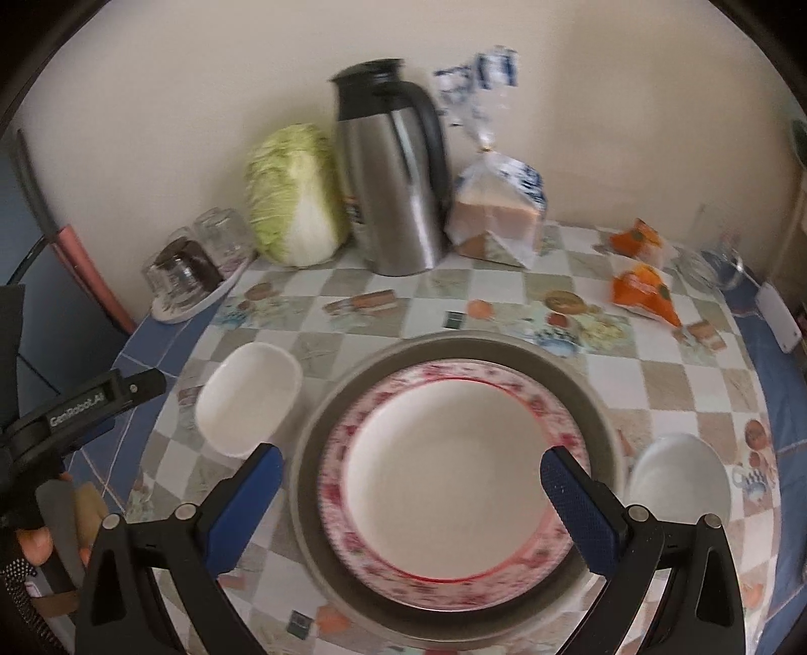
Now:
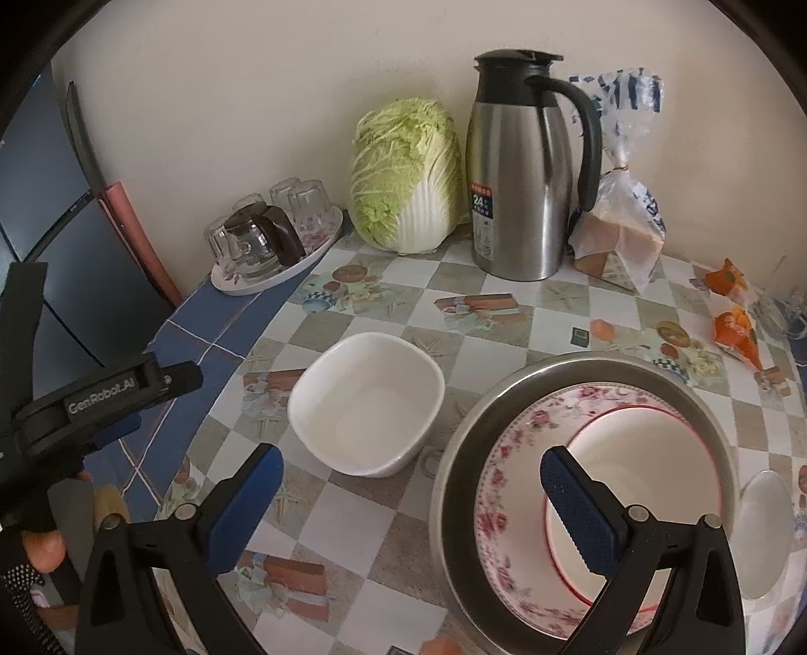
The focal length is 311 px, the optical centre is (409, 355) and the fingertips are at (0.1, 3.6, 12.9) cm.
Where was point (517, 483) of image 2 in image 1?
[356, 457]
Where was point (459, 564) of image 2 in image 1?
[311, 529]
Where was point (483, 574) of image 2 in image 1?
[326, 537]
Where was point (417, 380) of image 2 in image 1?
[288, 378]
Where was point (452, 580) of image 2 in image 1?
[306, 543]
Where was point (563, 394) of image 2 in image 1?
[404, 375]
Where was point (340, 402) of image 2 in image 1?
[241, 406]
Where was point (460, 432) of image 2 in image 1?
[312, 418]
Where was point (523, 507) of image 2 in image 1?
[355, 476]
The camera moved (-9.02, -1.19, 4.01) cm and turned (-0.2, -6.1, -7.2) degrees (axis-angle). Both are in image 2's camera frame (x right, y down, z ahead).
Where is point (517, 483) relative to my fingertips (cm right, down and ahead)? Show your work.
Match in image 1: (356, 457)
Lens distortion: too large to triangulate
Estimated depth ≈ 18.9 cm
Right of the camera ≈ 7.4 cm
Down from the camera ≈ 8.7 cm
From the fingertips = (right, down, depth) - fingertips = (7.4, 8.7, 18.9) - (0.1, 3.6, 12.9) = (7.3, 5.1, 6.0) cm
Between the fingers? no
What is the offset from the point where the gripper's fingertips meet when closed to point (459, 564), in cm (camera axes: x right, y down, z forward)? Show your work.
Match in image 1: (311, 529)
Lens distortion: too large to triangulate
Estimated depth ≈ 14.5 cm
Right of the camera ≈ 2.8 cm
Down from the camera ≈ 11.9 cm
From the fingertips = (right, down, depth) - fingertips = (2.8, 11.9, 14.5) - (0.1, 3.6, 12.9) = (2.7, 8.3, 1.6) cm
Between the fingers? no
